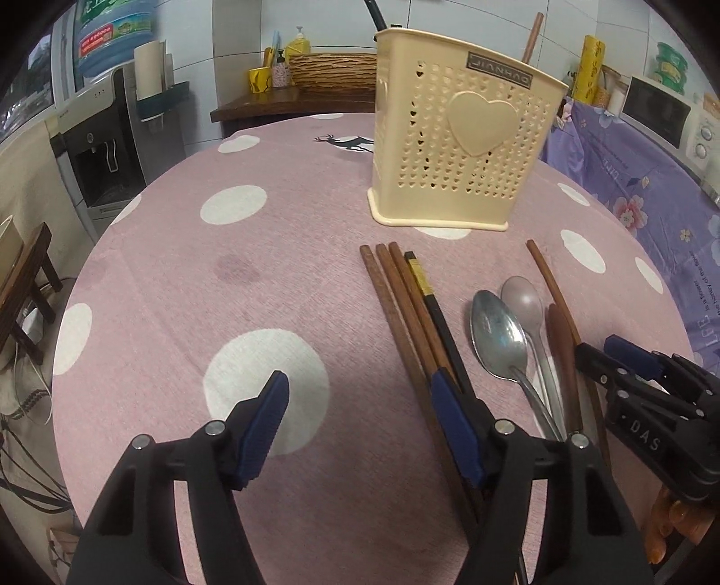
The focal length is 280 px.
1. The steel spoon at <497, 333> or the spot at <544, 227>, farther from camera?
spot at <544, 227>
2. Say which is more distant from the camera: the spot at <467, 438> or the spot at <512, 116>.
spot at <512, 116>
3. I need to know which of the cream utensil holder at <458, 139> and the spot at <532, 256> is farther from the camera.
spot at <532, 256>
